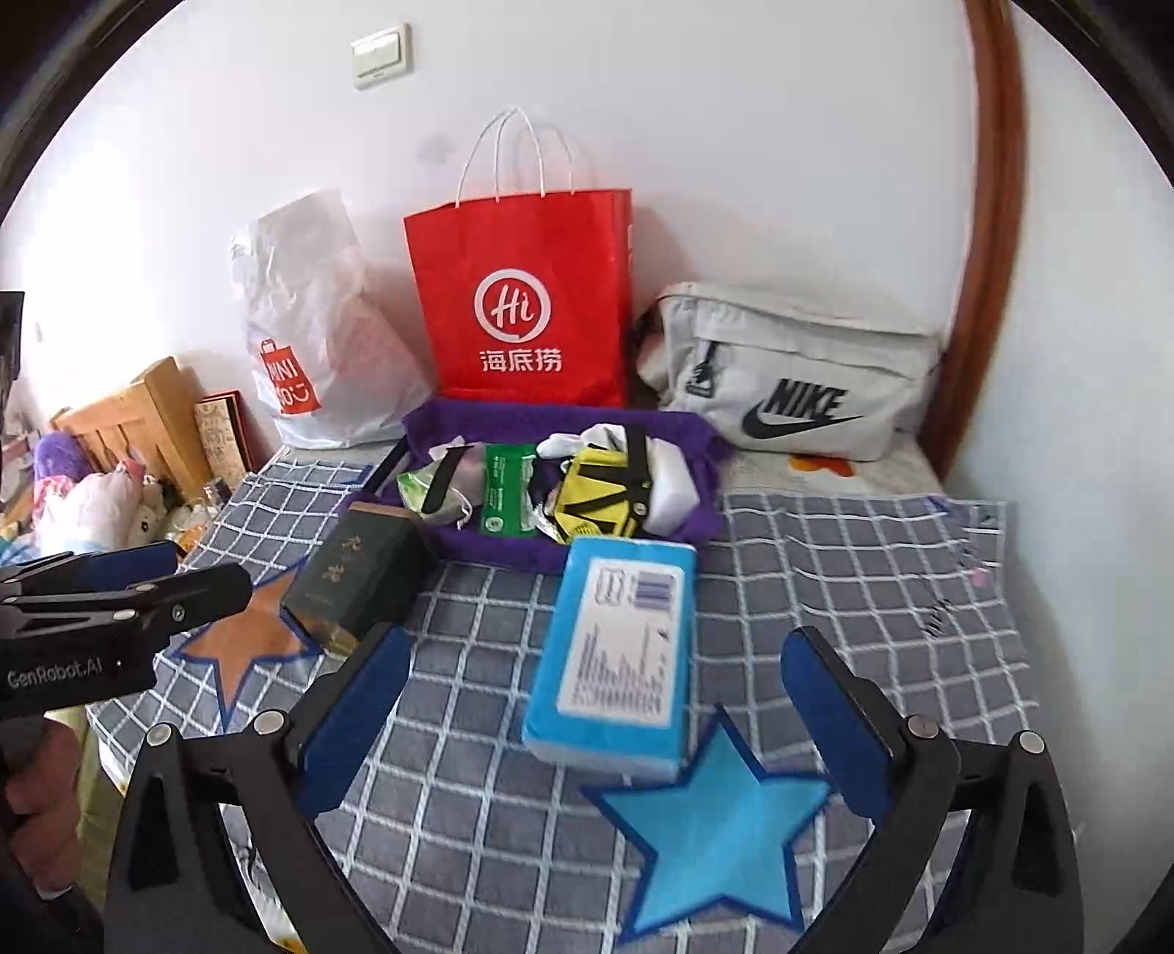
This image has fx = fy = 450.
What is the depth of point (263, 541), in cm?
41.6
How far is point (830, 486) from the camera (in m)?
0.449
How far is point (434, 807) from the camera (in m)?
0.230
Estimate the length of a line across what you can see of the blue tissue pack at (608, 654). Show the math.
True size ≈ 8.8 cm
Edge pixels: (544, 647), (688, 663)
Size in pixels = sqrt((688 - 544)^2 + (663 - 647)^2) = 145 px
